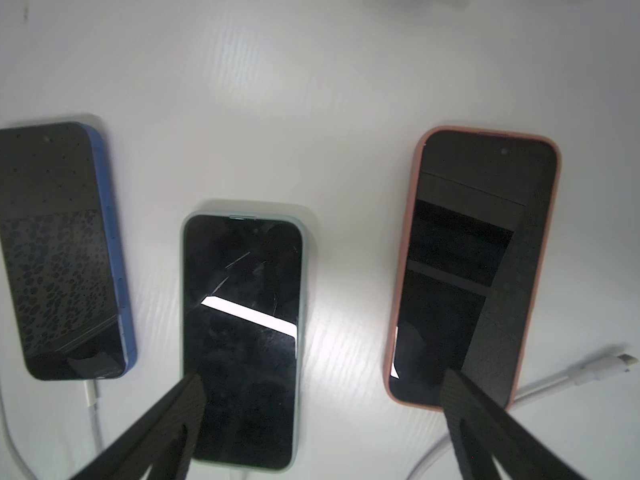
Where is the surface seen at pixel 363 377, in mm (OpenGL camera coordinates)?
(27, -79, -168)

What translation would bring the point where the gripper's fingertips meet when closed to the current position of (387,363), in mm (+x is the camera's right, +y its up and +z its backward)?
(39, -19, -63)

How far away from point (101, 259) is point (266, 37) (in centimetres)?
15.7

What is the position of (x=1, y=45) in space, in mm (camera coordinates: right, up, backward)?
(-193, 110, -161)

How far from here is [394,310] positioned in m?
0.16

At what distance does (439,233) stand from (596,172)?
0.312 ft

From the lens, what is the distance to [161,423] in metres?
0.07

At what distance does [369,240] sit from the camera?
160 millimetres

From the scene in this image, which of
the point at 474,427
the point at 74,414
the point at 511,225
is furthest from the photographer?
the point at 74,414

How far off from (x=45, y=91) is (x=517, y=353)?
0.31m

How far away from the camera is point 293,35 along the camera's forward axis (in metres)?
0.15

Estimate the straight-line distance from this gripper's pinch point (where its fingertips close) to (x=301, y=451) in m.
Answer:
0.11

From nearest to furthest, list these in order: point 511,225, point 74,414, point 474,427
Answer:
point 474,427 → point 511,225 → point 74,414

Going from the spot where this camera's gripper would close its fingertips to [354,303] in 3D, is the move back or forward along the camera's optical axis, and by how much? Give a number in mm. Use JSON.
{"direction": "forward", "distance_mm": 68}

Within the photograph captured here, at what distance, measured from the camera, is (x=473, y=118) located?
15.1 centimetres

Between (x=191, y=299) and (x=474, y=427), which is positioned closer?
(x=474, y=427)

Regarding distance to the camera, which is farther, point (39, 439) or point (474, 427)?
point (39, 439)

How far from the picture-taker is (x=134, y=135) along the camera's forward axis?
6.37 inches

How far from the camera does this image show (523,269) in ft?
0.48

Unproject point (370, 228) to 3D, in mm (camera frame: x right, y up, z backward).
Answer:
(30, 7, -159)

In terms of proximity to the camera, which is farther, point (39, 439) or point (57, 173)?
point (39, 439)

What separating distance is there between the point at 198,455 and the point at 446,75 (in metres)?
0.26

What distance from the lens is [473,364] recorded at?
15.5cm

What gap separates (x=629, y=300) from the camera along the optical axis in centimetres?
15.6

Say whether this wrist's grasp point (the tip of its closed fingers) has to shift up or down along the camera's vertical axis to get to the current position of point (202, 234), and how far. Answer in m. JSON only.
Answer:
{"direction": "up", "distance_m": 0.052}

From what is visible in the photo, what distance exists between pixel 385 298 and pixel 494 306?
6.0 centimetres

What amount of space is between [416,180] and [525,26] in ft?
0.32
